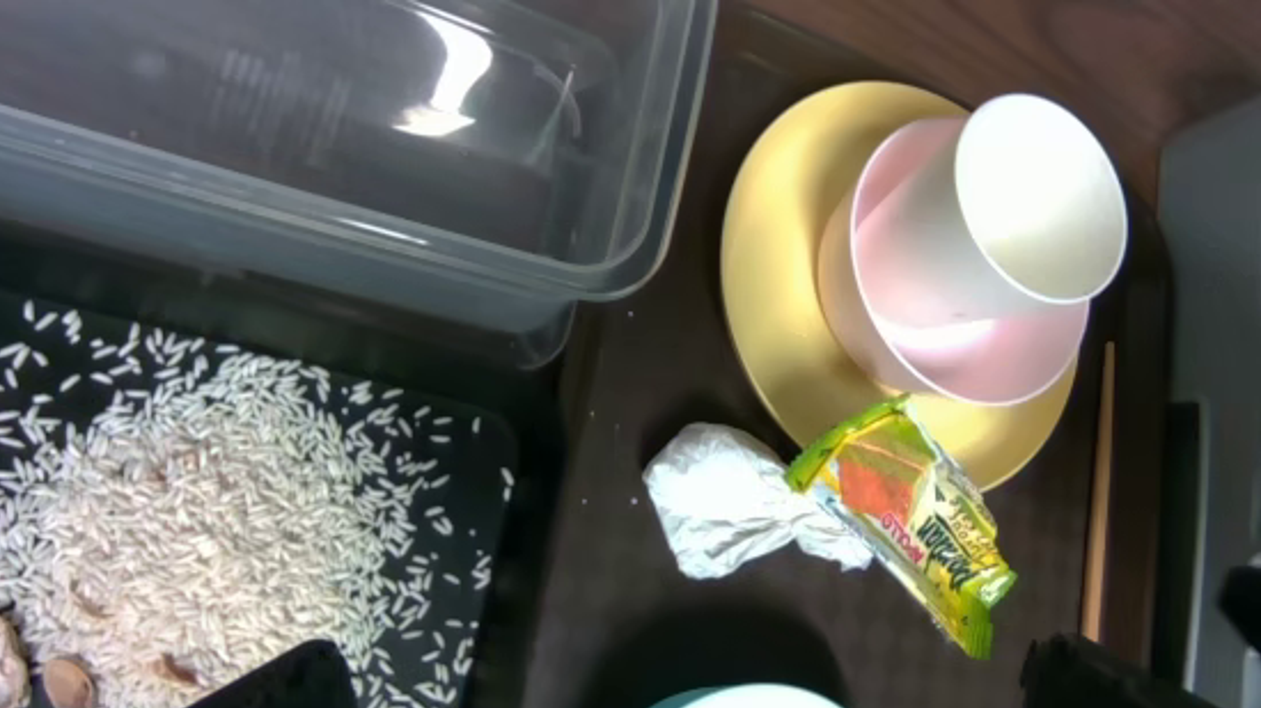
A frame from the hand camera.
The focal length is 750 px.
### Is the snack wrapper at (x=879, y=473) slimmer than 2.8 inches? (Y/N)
Y.

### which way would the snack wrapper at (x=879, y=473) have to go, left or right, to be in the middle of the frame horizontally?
Left.

